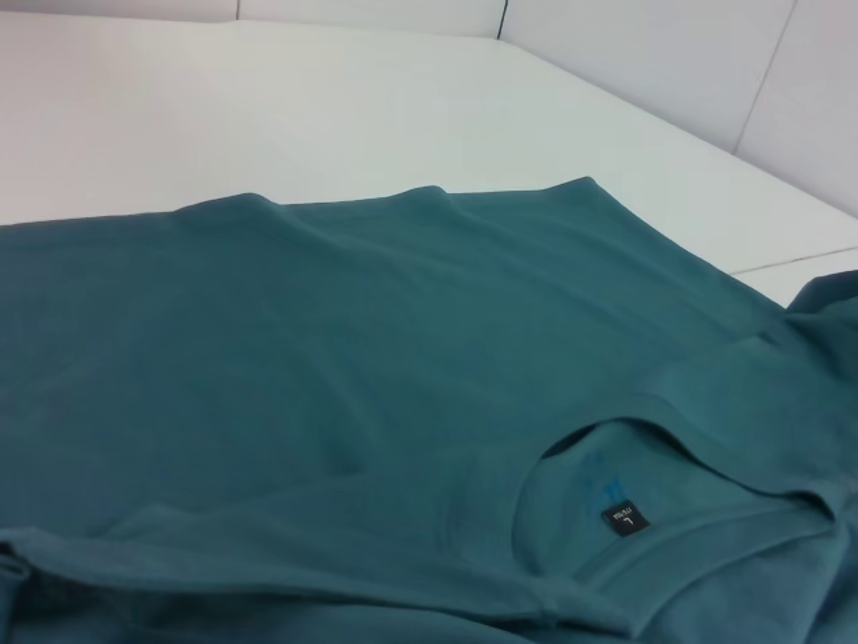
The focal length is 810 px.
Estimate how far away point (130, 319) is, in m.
0.390
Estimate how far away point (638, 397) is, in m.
0.429
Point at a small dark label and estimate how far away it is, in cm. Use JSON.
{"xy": [624, 517], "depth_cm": 34.9}
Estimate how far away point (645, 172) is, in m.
0.771
